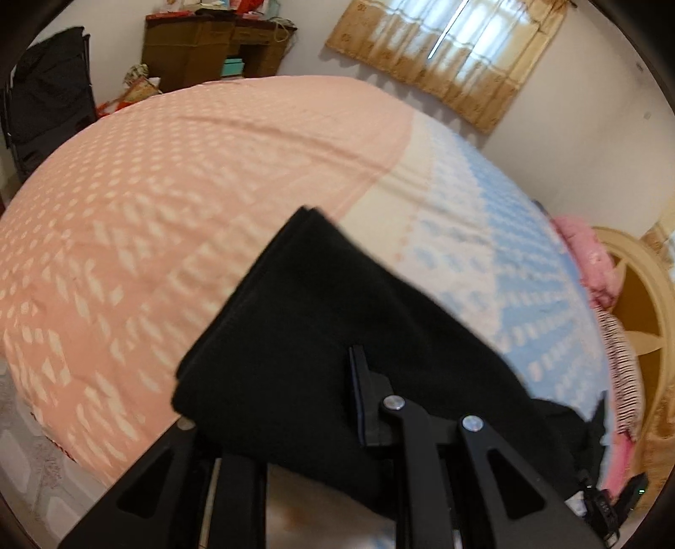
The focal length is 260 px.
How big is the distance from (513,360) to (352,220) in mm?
244

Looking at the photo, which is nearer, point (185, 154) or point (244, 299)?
point (244, 299)

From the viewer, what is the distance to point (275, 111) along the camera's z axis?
31.2cm

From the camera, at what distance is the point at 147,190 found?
5.85 inches

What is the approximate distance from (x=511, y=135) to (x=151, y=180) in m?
2.435

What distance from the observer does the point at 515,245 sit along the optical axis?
17.63 inches

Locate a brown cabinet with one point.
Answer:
(210, 46)

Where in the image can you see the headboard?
(641, 304)

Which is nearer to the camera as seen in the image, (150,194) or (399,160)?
(150,194)

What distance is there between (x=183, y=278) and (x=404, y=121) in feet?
2.666

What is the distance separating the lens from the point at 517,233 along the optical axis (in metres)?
0.511

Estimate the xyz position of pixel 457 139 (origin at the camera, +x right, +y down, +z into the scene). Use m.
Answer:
(0.612, -0.713, 0.978)

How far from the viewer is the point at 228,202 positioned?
0.175 metres

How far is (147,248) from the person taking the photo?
0.416ft

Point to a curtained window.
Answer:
(456, 55)

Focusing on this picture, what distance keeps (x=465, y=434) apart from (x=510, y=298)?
33.5 cm

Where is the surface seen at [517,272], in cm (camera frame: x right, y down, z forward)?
(33.9, -3.0, 37.6)

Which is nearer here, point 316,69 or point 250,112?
point 250,112

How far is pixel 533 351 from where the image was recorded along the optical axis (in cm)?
26.9

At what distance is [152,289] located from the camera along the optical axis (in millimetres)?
117

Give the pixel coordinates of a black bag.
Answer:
(50, 93)
